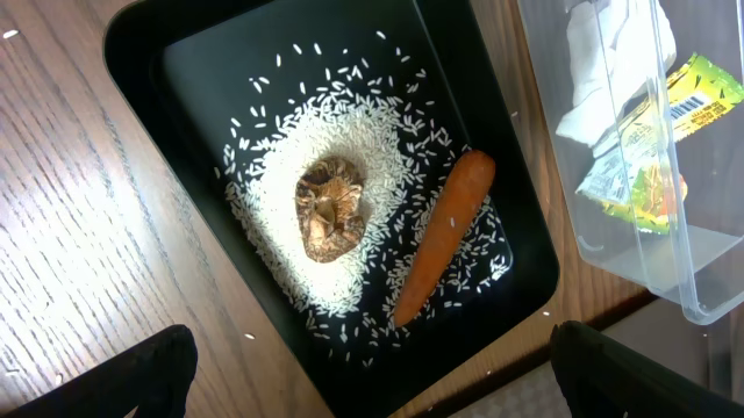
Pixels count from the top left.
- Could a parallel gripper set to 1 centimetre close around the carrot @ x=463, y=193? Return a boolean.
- False
